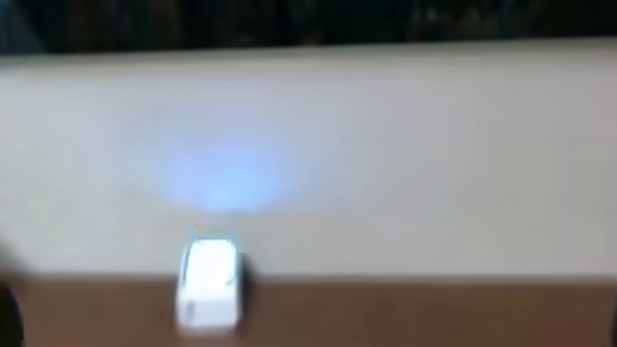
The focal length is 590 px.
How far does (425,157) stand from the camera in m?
0.905

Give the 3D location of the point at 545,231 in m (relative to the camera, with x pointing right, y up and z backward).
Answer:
(0.371, -0.089, -0.934)

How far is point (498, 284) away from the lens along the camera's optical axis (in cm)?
94.2

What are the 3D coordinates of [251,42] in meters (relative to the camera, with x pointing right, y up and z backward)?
(-0.088, 0.202, -0.896)

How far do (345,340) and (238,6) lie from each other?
0.509m

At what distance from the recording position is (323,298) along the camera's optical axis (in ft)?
3.078

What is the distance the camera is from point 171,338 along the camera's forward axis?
874 millimetres

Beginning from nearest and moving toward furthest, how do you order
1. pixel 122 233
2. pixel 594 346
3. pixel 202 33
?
pixel 594 346
pixel 202 33
pixel 122 233

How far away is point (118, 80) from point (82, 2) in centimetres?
13.7

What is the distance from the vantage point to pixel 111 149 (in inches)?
37.59

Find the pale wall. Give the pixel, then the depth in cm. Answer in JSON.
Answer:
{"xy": [276, 160], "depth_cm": 93.2}

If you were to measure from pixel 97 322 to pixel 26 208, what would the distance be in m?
0.252

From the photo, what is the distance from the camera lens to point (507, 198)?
3.015 ft

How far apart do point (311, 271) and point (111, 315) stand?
322 millimetres

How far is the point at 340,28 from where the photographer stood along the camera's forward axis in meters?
0.871

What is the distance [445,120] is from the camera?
2.886ft

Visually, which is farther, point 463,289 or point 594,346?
point 463,289

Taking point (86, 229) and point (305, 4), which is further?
point (86, 229)
